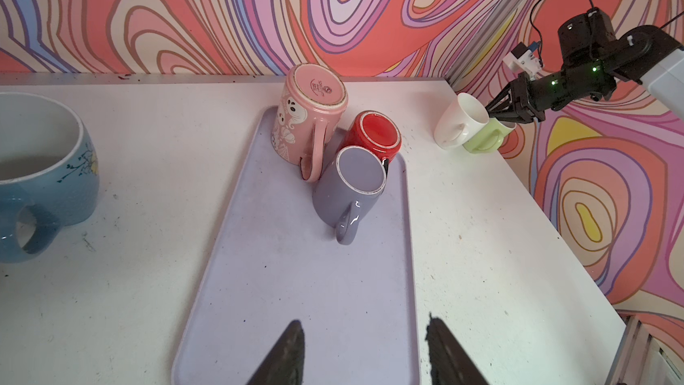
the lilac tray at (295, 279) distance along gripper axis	191 mm
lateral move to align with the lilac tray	85 mm to the left
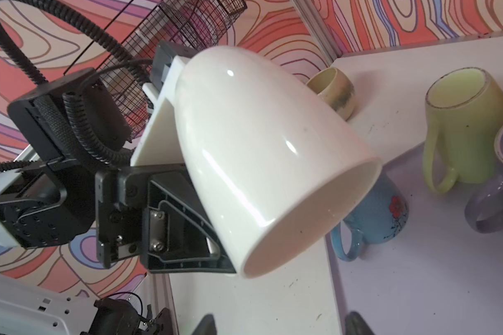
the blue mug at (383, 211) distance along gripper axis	209 mm
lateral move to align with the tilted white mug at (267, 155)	2 mm to the left
